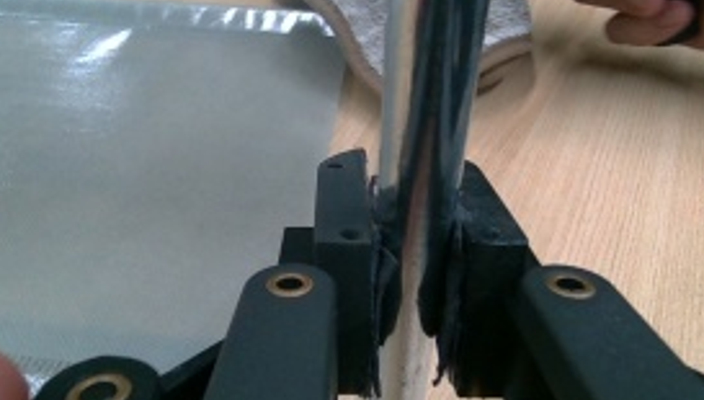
From where this photo was taken, how far away is pixel (545, 223)? -> 0.212 m
Estimate the distance from the camera to pixel (599, 81). -> 0.297 m
Let me know the depth of pixel (24, 50). -> 0.298 m
Need depth of pixel (702, 274) from the camera. -> 0.196 m
How much is the distance from pixel (702, 274) to pixel (305, 65)? -> 0.202 m
